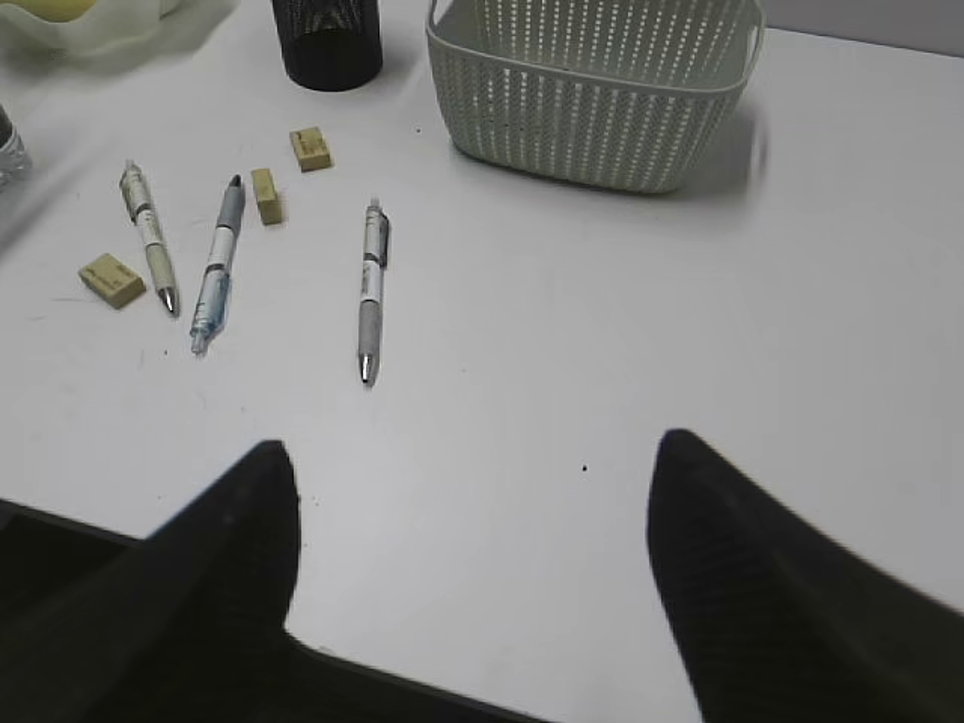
How much must you move, and which ways, to put your fingers on the basket at column 607, row 94? Roughly is fine.

3 inches to the right, 1 inch up, 14 inches forward

Would you say the pen at column 213, row 302 is left or right of the gripper?

left

Fingertips to the small olive-tan eraser at column 106, row 277: how far? Roughly is fine.

around 15 inches

